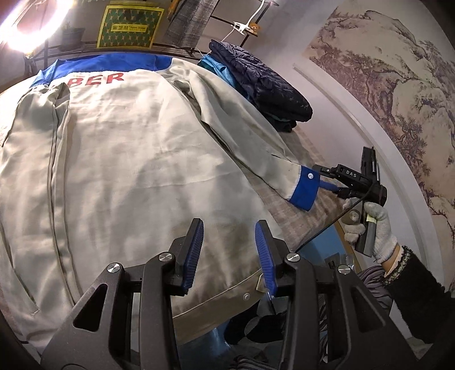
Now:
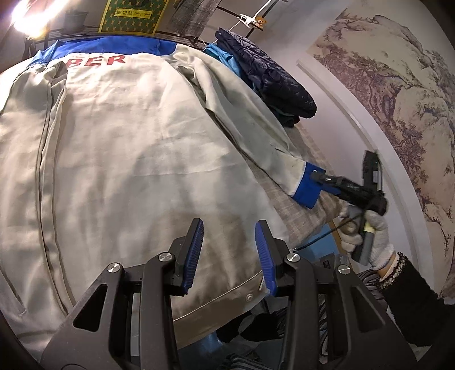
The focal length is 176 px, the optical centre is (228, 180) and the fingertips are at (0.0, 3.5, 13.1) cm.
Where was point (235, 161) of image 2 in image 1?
[229, 170]
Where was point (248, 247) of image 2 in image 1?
[243, 249]
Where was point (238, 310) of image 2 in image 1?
[236, 308]
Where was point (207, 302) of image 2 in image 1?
[206, 300]
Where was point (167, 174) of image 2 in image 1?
[166, 185]
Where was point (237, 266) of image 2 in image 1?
[233, 267]
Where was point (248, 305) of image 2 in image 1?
[246, 304]
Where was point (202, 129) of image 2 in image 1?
[198, 142]
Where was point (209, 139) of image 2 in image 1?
[204, 151]
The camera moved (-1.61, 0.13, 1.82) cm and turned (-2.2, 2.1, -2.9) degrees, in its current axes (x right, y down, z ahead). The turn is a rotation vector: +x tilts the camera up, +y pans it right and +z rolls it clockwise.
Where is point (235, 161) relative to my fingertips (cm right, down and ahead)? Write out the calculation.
Match in image 1: (229, 170)
Lens distortion: too large to triangulate
Depth ≈ 24.8 cm
Right of the camera = (x - centre x) * depth / focal length = (235 - 228) * 24.8 / 176 = 1.0 cm
Down from the camera = (y - centre y) * depth / focal length = (161 - 180) * 24.8 / 176 = -2.7 cm
From the fingertips = (right, down, depth) - fingertips = (1.0, -2.7, 24.8) - (0.0, 3.5, 13.1) = (1.0, -6.2, 11.7) cm
Would closing now pinch that exact spot? no
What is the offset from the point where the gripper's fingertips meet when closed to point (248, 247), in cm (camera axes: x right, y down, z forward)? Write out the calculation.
Match in image 1: (243, 249)
Lens distortion: small
Without the rotation = (243, 249) rotated by (2.2, -2.1, 2.9) degrees = (233, 242)
Disparity in x = 233 - 248 = -15 px
Pixels from centre = 233 - 228 = 5 px
Depth = (focal length * move right - pixels from centre * move ahead) / disparity = (176 * (-1.61) - 5 * 1.82) / (-15) = (-283.36 - 9.1) / (-15) = -292.46 / (-15) = 19.5 cm
Right of the camera ≈ 2.4 cm
Down from the camera ≈ 7.9 cm
From the fingertips = (right, down, depth) - fingertips = (2.4, 7.9, 19.5) - (0.0, 3.5, 13.1) = (2.4, 4.4, 6.4) cm
Would closing now pinch that exact spot? no
